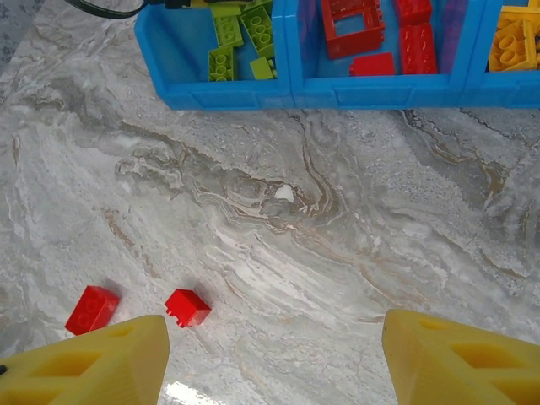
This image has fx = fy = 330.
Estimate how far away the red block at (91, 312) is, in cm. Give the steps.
Real size ~ 3.7 cm
Edges: (77, 304), (108, 321)
Size in pixels = sqrt((108 - 77)**2 + (321 - 304)**2) = 35 px
Distance = focal length * real size / size in pixels = 330 * 3.7 / 35 = 34.9 cm
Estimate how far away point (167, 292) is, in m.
0.350
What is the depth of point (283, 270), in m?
0.327
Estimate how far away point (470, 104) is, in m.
0.300
